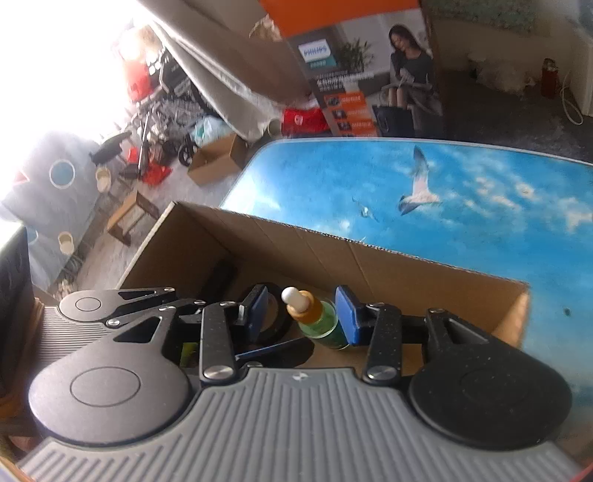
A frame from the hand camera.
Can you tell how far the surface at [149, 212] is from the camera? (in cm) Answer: About 146.9 cm.
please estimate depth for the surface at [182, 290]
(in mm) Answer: About 310 mm.
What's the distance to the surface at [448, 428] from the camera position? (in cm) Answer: About 3.7 cm.
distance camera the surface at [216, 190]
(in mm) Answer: About 1378 mm.
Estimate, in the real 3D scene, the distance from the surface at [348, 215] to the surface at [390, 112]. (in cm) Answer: About 72.0 cm.
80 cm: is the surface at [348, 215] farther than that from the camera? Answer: No.
